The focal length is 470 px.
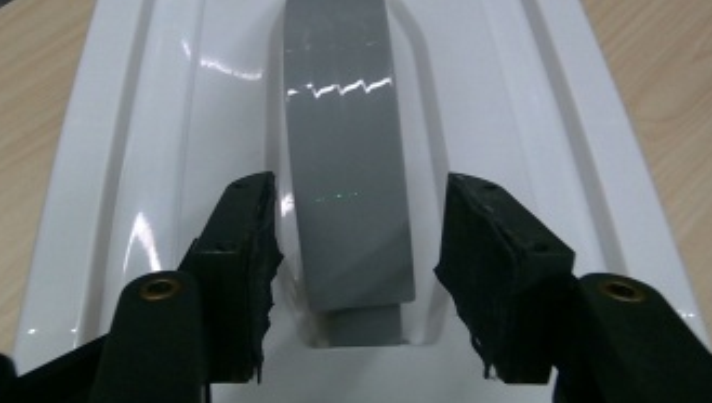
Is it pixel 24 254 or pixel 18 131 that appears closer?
pixel 24 254

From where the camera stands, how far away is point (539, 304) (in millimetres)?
77

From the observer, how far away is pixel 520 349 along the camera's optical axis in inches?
3.16

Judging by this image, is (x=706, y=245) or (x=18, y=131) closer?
(x=18, y=131)

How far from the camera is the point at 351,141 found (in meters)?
0.12

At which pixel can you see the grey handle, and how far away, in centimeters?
[345, 146], 11.7 centimeters

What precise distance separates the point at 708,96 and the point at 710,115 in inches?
0.60

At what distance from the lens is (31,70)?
28.8 cm

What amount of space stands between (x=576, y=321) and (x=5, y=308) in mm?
285

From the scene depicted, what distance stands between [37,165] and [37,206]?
0.03m

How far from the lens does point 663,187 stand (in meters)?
0.32

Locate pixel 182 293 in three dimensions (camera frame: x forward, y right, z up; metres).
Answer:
(0.066, -0.025, -0.013)

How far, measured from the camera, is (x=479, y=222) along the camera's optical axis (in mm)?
88

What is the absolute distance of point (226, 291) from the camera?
0.243ft

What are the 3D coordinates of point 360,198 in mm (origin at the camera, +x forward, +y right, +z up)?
(117, 1, 1)

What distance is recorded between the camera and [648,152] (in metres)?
0.32

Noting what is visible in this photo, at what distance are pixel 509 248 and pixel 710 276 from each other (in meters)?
0.30

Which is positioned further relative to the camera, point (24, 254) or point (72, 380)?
point (24, 254)
